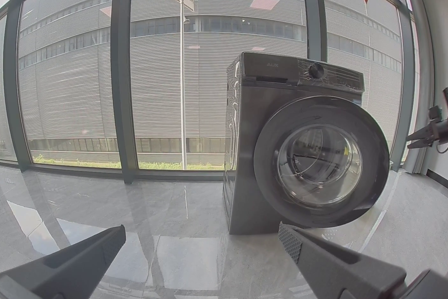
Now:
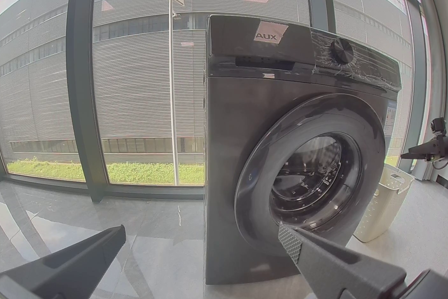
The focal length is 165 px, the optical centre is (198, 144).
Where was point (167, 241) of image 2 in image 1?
[194, 209]
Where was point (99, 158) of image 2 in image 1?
[132, 146]
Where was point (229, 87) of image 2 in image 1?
[251, 92]
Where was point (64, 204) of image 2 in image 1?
[97, 186]
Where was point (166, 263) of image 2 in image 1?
[195, 224]
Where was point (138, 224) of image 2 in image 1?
[167, 199]
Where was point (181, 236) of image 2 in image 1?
[204, 205]
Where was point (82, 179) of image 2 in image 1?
[112, 166]
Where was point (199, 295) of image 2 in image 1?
[224, 243]
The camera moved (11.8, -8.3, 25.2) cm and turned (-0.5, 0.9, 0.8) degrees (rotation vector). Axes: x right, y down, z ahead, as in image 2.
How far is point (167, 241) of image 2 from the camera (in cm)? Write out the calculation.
Match in image 1: (194, 209)
Lens distortion: too large to triangulate
Depth ≈ 73.1 cm
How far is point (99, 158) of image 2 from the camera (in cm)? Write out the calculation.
Match in image 1: (132, 146)
Lens distortion: too large to triangulate
Depth ≈ 101.3 cm
